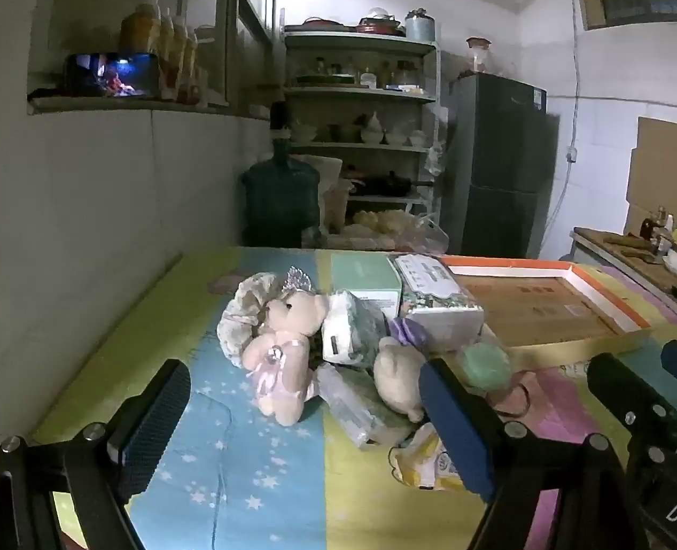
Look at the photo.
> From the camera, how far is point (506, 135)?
175.6 cm
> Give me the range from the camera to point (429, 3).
179.7 cm
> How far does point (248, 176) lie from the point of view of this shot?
102.6 cm
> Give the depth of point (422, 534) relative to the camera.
15.3 cm
